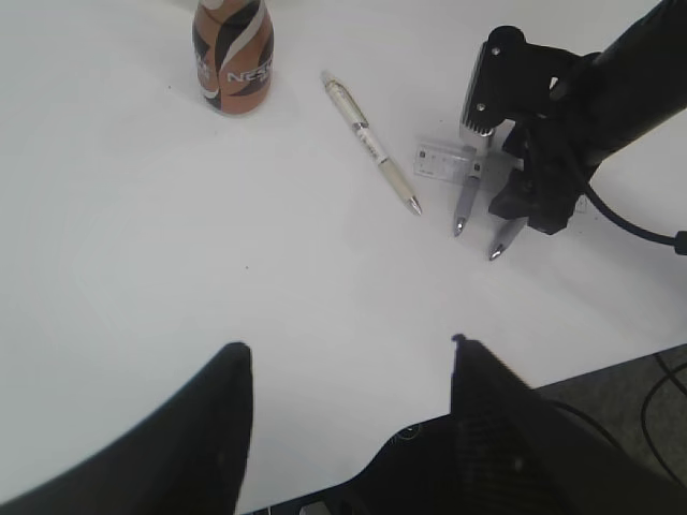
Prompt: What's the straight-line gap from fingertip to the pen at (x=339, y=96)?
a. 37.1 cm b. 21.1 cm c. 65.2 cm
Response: a.

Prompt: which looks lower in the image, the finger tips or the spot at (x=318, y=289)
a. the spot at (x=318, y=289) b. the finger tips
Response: b.

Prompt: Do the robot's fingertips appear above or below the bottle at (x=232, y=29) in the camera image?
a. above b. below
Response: b.

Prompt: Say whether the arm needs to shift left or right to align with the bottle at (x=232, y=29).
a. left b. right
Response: a.

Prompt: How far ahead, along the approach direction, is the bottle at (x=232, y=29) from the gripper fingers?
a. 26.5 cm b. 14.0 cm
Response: a.

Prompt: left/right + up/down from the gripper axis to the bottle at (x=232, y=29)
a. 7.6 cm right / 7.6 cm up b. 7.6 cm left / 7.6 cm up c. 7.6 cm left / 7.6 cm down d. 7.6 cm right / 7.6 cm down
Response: b.

